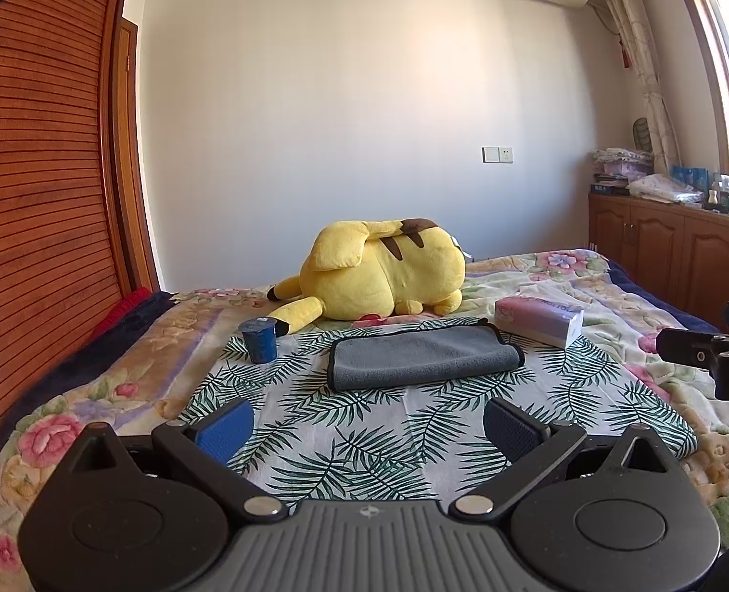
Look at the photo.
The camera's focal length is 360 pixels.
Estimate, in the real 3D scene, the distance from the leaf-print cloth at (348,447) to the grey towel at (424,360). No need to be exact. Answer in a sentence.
The vector from the leaf-print cloth at (348,447) to the grey towel at (424,360) has a length of 8 in.
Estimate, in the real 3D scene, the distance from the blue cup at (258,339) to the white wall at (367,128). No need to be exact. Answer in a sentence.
The vector from the blue cup at (258,339) to the white wall at (367,128) has a length of 56 in.
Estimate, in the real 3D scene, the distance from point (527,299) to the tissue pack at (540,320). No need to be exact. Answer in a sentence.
The vector from point (527,299) to the tissue pack at (540,320) has a length of 2 in.
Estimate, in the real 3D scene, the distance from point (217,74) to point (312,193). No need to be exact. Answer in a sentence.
The vector from point (217,74) to point (312,193) has a length of 34 in.
